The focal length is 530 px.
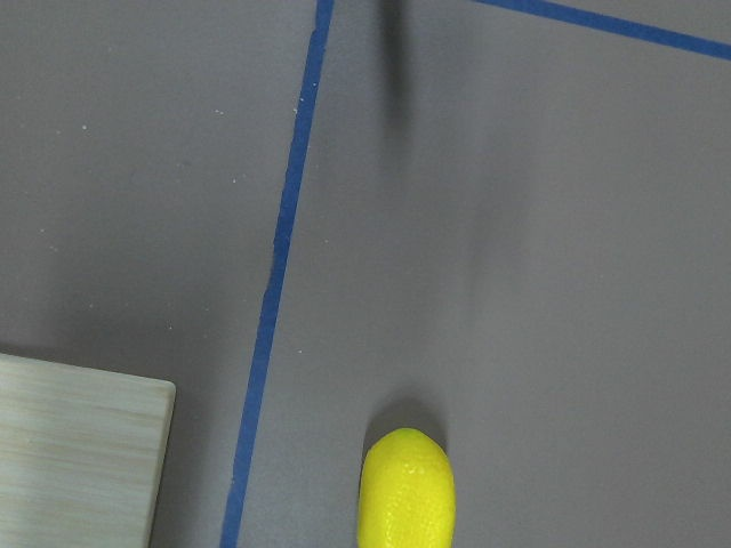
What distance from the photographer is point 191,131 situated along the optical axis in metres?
0.313

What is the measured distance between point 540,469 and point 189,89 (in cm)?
31.5

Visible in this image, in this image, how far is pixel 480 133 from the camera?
1.074ft

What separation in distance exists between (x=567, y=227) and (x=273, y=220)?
0.182 meters

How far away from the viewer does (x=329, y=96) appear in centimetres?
32.0

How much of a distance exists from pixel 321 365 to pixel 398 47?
0.656 ft

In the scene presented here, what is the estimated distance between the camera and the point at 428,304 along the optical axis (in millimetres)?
323

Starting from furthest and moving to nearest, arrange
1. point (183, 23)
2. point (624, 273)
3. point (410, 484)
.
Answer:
1. point (624, 273)
2. point (183, 23)
3. point (410, 484)

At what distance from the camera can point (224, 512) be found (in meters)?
0.312

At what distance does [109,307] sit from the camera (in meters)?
0.308

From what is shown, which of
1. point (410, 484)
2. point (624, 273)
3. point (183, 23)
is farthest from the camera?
point (624, 273)

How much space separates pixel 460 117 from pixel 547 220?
84 millimetres

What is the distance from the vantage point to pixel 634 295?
33.4cm

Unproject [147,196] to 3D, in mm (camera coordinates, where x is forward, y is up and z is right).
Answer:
(311, 44, -129)

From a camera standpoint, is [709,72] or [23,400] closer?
[23,400]

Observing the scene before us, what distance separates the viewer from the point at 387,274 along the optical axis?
32.2 centimetres

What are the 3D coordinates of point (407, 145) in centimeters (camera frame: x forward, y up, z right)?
(32.3, 7.8, 2.5)

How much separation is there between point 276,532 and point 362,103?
0.263 metres

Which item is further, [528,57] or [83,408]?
[528,57]

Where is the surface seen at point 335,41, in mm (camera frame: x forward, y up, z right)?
(321, 140, -19)

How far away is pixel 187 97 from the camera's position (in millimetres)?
313

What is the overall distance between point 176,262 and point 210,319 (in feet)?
0.129
